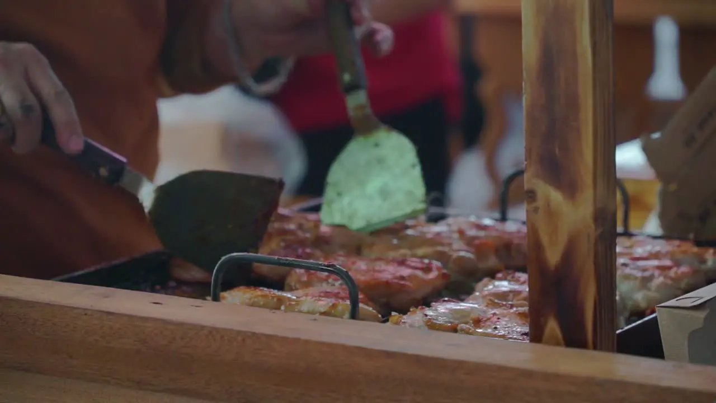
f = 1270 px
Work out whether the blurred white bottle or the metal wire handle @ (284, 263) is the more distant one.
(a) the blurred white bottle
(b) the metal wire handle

a

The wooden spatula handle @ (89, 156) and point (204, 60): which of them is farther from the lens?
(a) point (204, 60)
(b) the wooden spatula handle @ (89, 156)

a

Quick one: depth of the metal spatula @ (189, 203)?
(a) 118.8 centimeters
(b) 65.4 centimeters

a

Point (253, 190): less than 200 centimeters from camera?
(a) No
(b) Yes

b

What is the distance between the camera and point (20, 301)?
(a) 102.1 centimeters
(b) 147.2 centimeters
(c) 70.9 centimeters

a

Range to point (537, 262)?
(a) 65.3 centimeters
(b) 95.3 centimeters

b

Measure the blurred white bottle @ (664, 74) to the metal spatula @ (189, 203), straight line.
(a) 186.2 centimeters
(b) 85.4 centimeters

a

